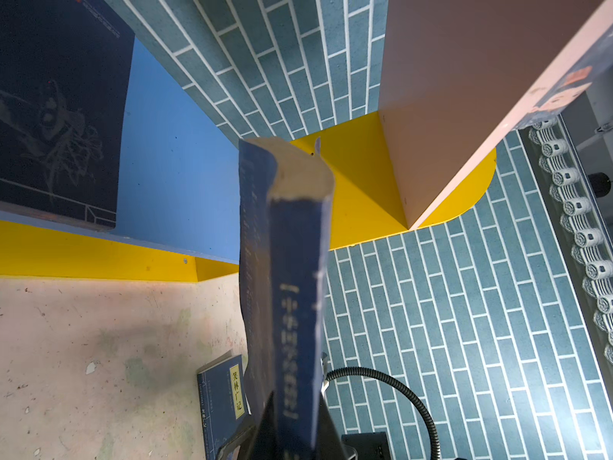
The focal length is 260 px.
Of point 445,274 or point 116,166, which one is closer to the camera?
point 116,166

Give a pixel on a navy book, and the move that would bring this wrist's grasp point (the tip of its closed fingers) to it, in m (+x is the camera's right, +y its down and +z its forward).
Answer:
[219, 397], offset (-0.156, 0.232, 0.359)

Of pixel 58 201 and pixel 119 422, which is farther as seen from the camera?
pixel 119 422

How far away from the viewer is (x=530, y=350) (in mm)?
680

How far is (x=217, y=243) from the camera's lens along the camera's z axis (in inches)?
12.55

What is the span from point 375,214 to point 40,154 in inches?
15.35

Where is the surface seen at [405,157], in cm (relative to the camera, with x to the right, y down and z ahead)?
(12.8, -8.6, 35.3)

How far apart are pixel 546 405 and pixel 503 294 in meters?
0.27

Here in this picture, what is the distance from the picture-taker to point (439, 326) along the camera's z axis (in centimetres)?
73.2

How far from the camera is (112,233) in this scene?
177 mm

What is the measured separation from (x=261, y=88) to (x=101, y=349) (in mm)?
502

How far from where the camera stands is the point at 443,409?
27.55 inches

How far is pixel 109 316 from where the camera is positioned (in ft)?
0.99

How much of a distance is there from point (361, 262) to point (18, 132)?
76.3 centimetres

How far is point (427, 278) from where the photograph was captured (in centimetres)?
75.8

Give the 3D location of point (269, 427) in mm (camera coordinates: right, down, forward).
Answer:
(-10, 52, 68)

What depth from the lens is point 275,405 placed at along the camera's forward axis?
6.0cm

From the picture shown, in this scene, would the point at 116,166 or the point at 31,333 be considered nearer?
the point at 116,166
